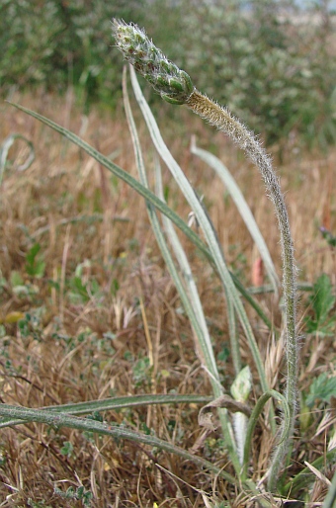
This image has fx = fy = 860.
> What's the spatial distance between pixel x=169, y=81 and the hairy flower spike near x=152, y=63? In centimetres, please.
0.6cm
> How much distance separates the camera from the hairy flower spike near x=152, y=63? In centimetres, please.
22.7cm
> whats closer to the camera pixel x=149, y=416 or pixel x=169, y=81
pixel x=169, y=81
> Depth to pixel x=198, y=105, please. In centimetres, please.
23.9cm
> Please tell me the depth of pixel x=140, y=49 as seen from the camera. In centimetres, please.
22.7cm
